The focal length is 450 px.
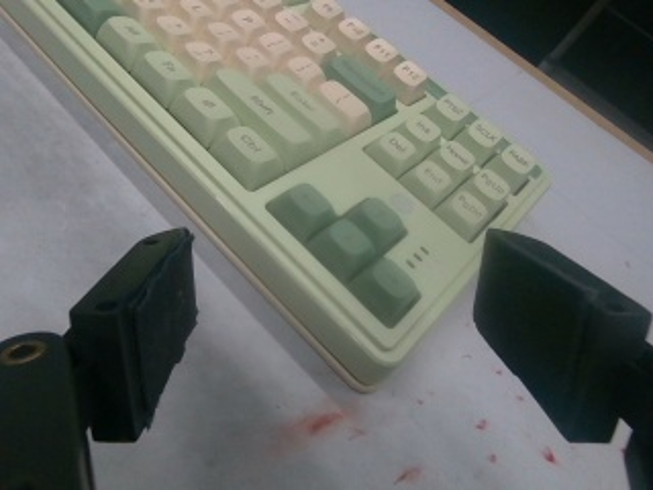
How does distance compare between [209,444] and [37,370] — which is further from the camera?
[209,444]

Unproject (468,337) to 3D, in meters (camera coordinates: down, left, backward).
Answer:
(0.037, -0.056, -0.180)

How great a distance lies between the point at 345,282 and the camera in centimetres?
14.2

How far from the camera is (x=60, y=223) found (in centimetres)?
13.9

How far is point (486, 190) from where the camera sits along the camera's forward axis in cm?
18.5

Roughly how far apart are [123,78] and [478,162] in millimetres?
154

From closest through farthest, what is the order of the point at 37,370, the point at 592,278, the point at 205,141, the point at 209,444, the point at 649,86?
the point at 37,370 < the point at 592,278 < the point at 209,444 < the point at 205,141 < the point at 649,86

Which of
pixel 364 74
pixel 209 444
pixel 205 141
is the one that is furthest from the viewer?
pixel 364 74

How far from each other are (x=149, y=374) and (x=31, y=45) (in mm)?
178

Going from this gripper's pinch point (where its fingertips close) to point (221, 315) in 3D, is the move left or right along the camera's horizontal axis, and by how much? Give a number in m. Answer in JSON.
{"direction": "left", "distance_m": 0.037}

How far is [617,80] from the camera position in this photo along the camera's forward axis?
4.534 feet

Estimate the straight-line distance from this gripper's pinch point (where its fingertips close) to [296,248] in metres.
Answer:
0.034

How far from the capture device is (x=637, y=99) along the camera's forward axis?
1.370 metres

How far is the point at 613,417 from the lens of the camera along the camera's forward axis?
7.6 cm

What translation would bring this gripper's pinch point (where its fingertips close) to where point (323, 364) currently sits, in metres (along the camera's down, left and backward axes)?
(0.033, 0.003, -0.035)

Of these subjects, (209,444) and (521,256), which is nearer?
(521,256)

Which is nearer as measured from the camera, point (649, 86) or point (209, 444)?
point (209, 444)

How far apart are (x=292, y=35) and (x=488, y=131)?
102 mm

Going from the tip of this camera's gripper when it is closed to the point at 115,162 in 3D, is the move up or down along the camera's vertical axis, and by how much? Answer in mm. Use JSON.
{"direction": "up", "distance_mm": 38}

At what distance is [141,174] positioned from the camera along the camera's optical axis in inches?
6.47

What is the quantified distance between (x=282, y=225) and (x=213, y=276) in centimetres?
3.0

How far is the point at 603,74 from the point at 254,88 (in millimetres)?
1571

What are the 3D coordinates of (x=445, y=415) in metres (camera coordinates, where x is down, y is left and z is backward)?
(0.059, -0.041, -0.155)

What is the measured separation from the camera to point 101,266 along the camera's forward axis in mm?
136

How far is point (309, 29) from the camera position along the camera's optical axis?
214mm

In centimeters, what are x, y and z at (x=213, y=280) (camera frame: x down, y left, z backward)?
(1.2, 3.9, -15.0)
